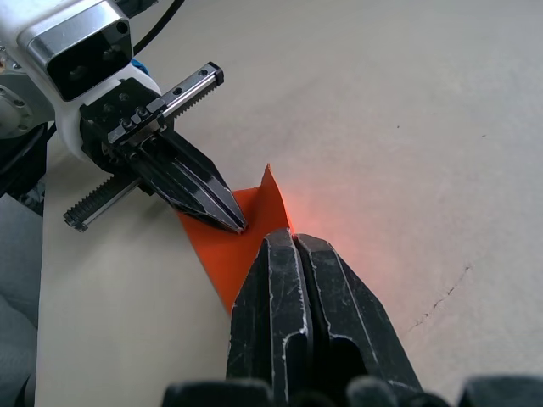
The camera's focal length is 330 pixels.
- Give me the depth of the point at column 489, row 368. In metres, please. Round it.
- Somewhere near 0.10 metres.
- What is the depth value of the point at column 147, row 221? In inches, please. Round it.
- The depth is 8 inches.
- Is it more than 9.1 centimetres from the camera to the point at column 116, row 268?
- Yes.
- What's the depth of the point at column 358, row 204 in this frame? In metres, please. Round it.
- Roughly 0.15 metres.
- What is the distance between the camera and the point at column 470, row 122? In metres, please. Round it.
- Estimated at 0.15 metres.
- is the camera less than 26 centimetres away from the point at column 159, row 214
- Yes.
